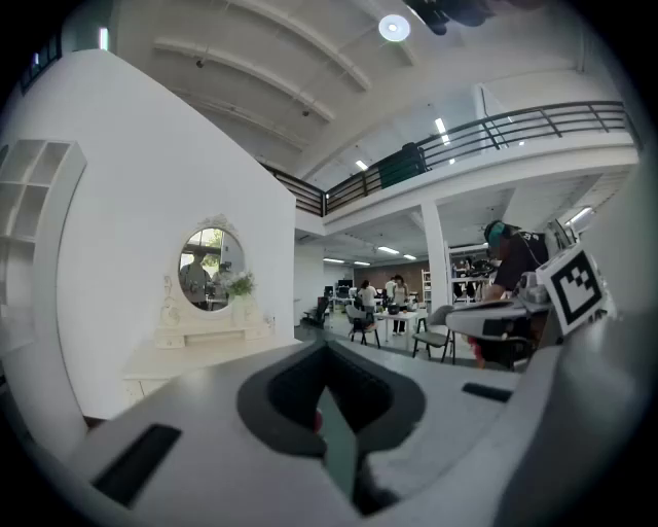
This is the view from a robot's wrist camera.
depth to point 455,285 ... 7.1 ft
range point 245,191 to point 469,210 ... 12.5 ft
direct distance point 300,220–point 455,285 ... 10.5 ft
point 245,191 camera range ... 3.5 ft
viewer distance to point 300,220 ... 10.6 ft
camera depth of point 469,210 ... 8.0 ft
